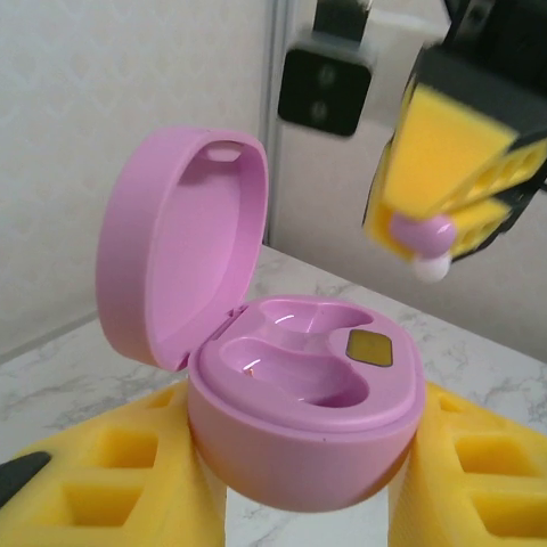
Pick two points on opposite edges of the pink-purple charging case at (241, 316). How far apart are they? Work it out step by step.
Physical size ≈ 6.1 cm
Edge pixels: (126, 167), (376, 490)
Size in the image = √((376 − 126)² + (490 − 167)²) = 408 px
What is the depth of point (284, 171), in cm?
90.9
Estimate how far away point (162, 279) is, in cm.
8.0
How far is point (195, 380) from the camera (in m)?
0.071
